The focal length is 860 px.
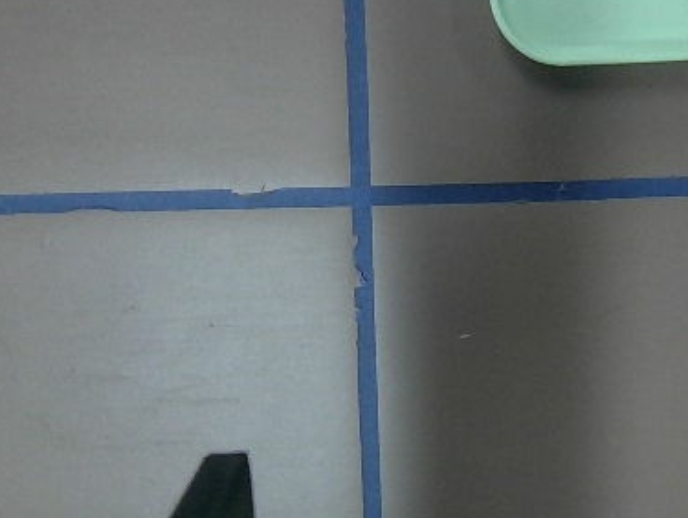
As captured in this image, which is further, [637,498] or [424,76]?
[637,498]

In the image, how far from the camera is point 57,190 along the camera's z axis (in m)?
0.439

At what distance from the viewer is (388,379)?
444mm

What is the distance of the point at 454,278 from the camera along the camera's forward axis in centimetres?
43.1

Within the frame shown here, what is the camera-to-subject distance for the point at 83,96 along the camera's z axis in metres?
0.430

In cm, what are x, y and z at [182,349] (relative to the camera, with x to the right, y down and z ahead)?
(-8.1, 4.6, 44.9)

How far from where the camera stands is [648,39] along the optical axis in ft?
1.307

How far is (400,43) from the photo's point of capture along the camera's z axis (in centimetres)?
41.2

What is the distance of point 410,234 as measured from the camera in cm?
42.9

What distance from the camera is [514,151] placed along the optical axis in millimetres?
416

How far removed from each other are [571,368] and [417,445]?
90 mm

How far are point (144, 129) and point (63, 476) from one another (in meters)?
0.187

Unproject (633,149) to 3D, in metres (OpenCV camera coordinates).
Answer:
(0.143, -0.054, 0.411)

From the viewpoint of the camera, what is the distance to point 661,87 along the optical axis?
0.404 meters

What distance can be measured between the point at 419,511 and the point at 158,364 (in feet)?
0.514

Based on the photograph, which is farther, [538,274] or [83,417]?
[83,417]

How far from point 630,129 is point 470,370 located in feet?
0.478

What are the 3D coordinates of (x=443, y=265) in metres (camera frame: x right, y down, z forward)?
(0.050, 0.003, 0.430)

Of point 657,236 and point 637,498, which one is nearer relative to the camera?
point 657,236

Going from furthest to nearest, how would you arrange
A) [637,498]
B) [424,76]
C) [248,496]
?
1. [637,498]
2. [424,76]
3. [248,496]

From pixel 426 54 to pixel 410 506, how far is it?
9.25 inches

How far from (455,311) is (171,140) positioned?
163 millimetres

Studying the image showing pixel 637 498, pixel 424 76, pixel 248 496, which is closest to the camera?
pixel 248 496
